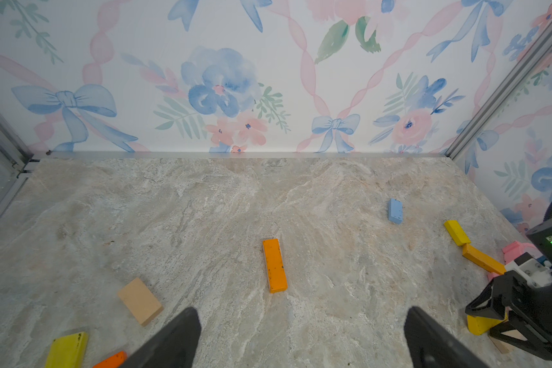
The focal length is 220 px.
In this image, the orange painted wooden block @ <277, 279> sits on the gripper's left.
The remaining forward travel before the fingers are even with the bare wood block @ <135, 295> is 14.5 cm.
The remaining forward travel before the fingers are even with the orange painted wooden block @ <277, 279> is 19.3 cm.
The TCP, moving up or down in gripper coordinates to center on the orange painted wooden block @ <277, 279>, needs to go 19.2 cm down.
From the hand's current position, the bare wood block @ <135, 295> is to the left.
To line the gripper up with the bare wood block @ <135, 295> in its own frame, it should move 23.5 cm left and 16.9 cm down.
